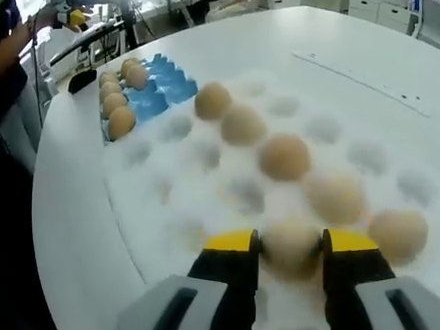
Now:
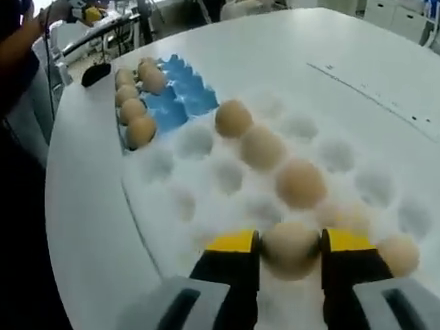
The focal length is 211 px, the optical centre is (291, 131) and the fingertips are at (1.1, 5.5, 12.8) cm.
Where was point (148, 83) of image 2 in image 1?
[130, 79]
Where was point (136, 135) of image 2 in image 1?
[116, 125]
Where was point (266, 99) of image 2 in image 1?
[248, 83]
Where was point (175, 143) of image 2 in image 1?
[154, 129]
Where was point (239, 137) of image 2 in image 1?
[219, 117]
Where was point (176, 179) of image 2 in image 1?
[154, 162]
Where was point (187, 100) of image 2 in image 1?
[168, 90]
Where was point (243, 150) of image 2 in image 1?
[223, 129]
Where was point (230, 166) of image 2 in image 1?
[209, 145]
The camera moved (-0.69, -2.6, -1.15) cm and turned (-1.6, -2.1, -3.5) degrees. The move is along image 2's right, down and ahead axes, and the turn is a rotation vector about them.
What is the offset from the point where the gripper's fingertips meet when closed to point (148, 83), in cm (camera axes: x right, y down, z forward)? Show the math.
Match in image 1: (130, 79)
Lens distortion: too large to triangulate
Depth ≈ 23.0 cm
Right of the camera ≈ -19.1 cm
Down from the camera ≈ -6.4 cm
From the fingertips = (right, down, depth) - fingertips = (-19.1, -6.4, 23.0) - (1.1, 5.5, 12.8) = (-20.2, -11.9, 10.2) cm
Between the fingers? no
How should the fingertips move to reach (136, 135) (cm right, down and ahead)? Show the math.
Match in image 1: (116, 125)
Lens distortion: too large to triangulate
Depth ≈ 17.9 cm
Right of the camera ≈ -16.3 cm
Down from the camera ≈ 0.4 cm
From the fingertips = (right, down, depth) - fingertips = (-16.3, 0.4, 17.9) - (1.1, 5.5, 12.8) = (-17.4, -5.1, 5.1) cm
Between the fingers? no
